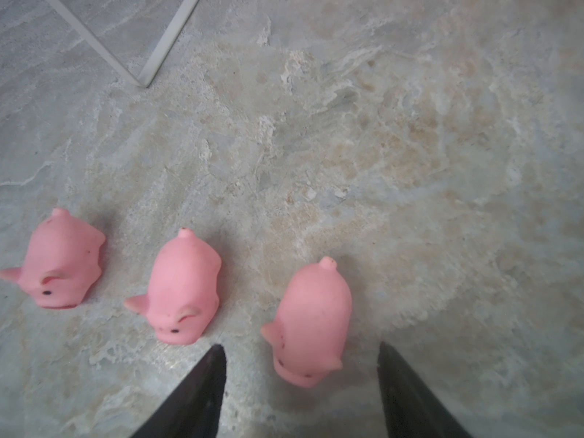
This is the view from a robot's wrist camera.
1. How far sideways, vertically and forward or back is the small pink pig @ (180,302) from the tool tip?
51 mm left; 9 mm up; 19 mm forward.
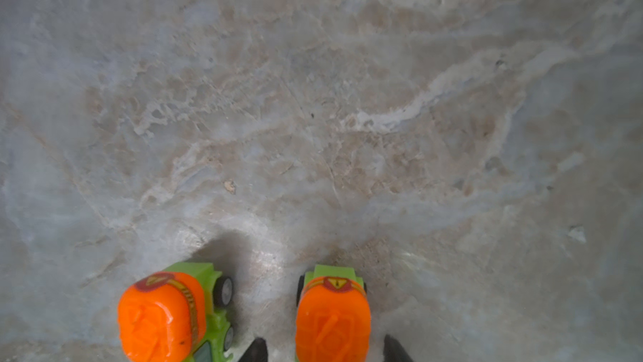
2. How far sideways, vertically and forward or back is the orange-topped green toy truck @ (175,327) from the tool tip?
50 mm left; 18 mm up; 3 mm back.
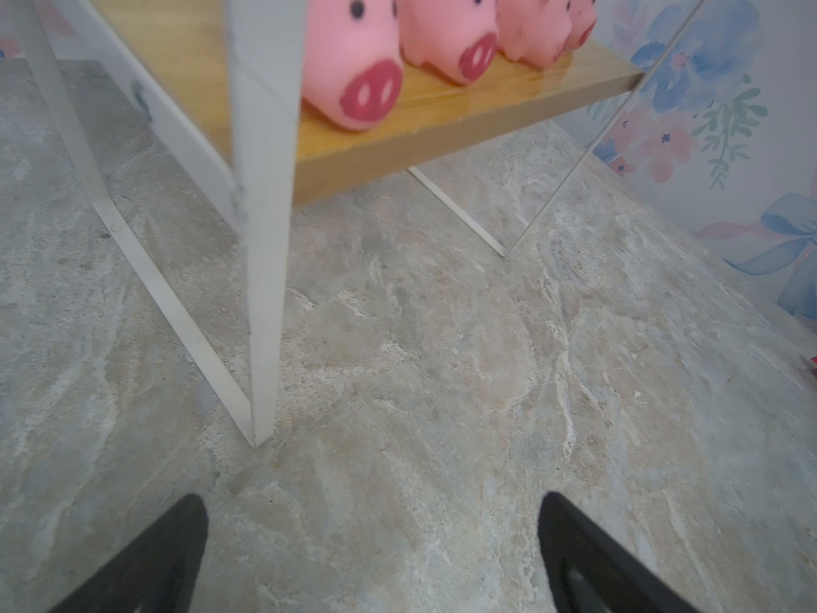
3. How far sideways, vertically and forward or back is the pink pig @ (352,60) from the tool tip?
3 mm left; 99 mm up; 19 mm forward.
